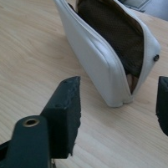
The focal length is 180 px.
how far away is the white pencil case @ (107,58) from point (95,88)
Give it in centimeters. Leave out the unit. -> 9.6
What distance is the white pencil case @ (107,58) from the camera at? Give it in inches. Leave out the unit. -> 8.1
